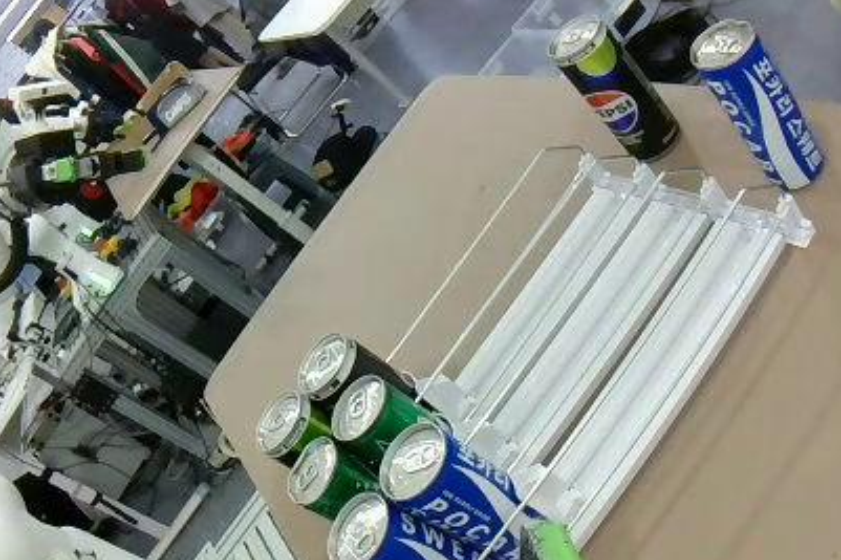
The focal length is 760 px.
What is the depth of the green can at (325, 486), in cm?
52.2
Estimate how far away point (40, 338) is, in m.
2.826
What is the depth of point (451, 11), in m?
3.600
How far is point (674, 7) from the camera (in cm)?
222.3
